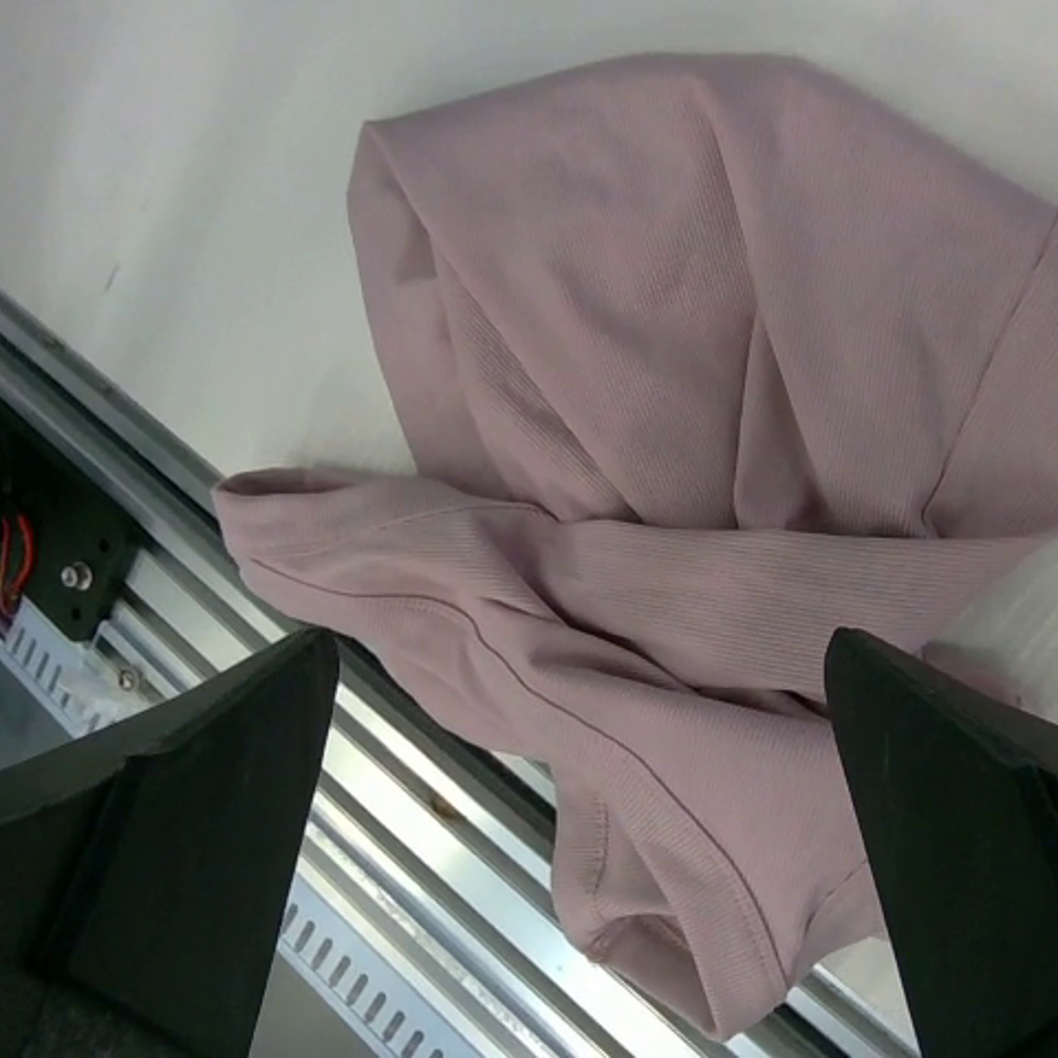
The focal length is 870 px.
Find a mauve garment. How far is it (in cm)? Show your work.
Position in the image: (735, 351)
Opposite edges: (515, 753), (832, 81)
Span in pixels = sqrt((832 - 515)^2 + (753 - 81)^2) = 743 px
True span: about 23.0 cm
Depth = focal length * true span / span in pixels = 870 * 23.0 / 743 = 26.9 cm
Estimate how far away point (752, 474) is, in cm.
26.5
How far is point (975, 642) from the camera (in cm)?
26.5
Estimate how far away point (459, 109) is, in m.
0.305
